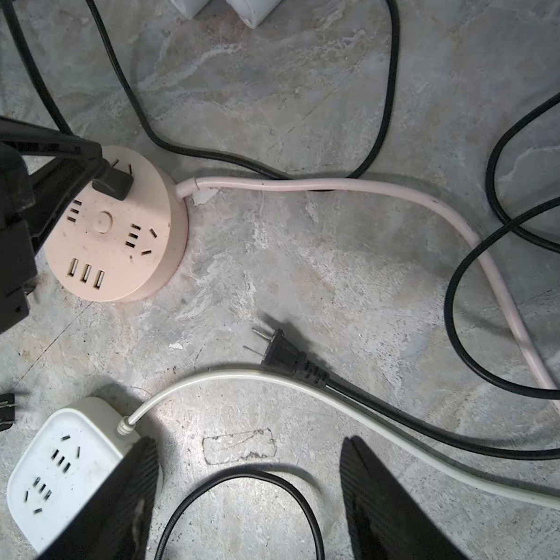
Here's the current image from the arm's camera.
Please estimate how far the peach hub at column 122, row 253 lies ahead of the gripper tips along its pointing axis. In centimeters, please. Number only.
14.7

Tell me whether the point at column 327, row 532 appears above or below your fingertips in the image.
below

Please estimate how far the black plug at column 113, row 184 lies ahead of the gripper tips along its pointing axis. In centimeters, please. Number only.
15.9

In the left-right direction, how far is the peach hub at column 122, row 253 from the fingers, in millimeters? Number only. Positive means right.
-89

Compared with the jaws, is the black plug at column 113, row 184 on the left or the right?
left

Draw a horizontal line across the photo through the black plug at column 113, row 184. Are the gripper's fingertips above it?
no

